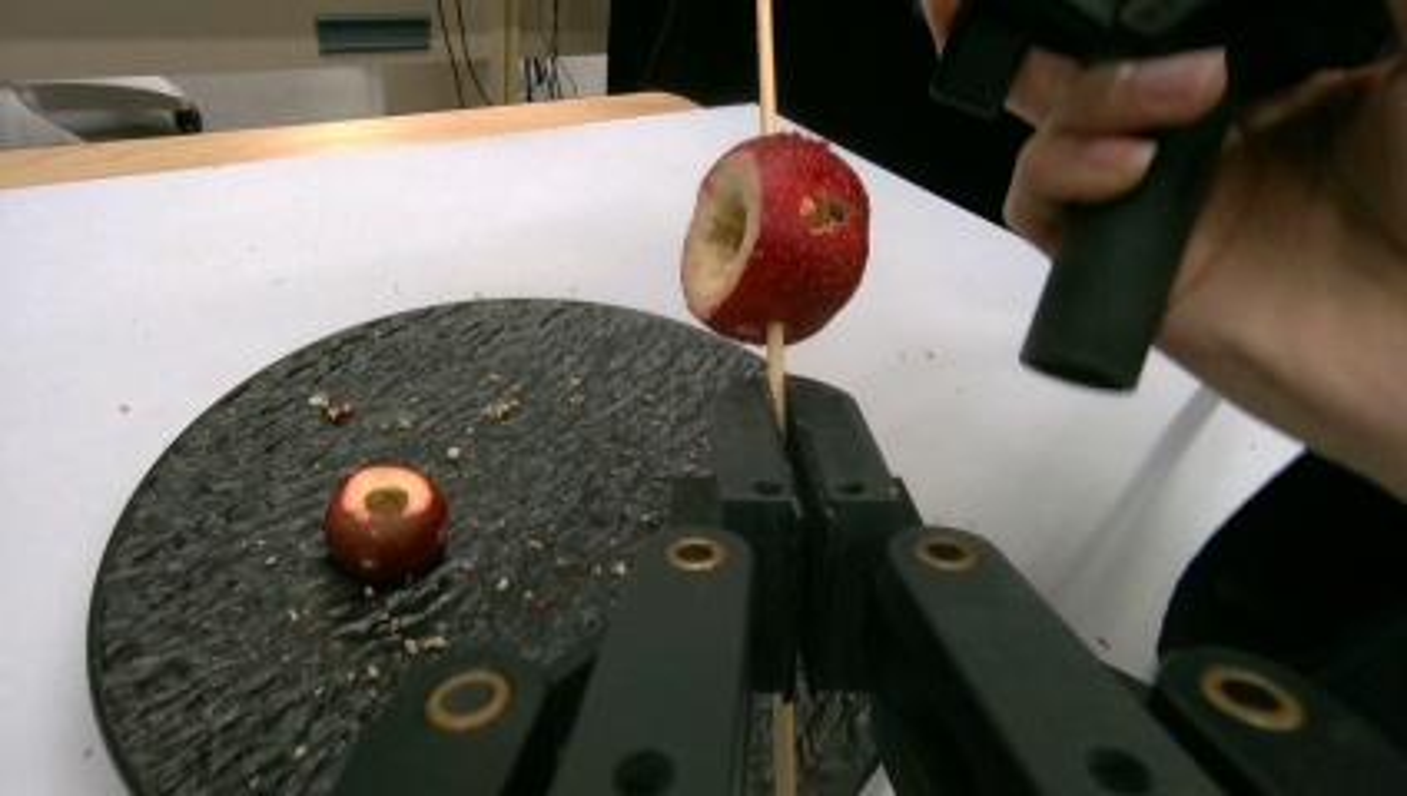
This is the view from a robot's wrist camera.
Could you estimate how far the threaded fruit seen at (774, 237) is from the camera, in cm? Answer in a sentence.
The range from the camera to the threaded fruit seen at (774, 237) is 8.4 cm.
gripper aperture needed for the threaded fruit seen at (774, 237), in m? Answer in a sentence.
The real width of the threaded fruit seen at (774, 237) is roughly 0.025 m.
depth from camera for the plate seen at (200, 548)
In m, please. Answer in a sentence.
The distance between the lens and the plate seen at (200, 548) is 0.174 m.
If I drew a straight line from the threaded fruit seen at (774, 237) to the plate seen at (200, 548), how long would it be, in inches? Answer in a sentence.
Taking depth into account, the threaded fruit seen at (774, 237) and the plate seen at (200, 548) are 6.6 in apart.
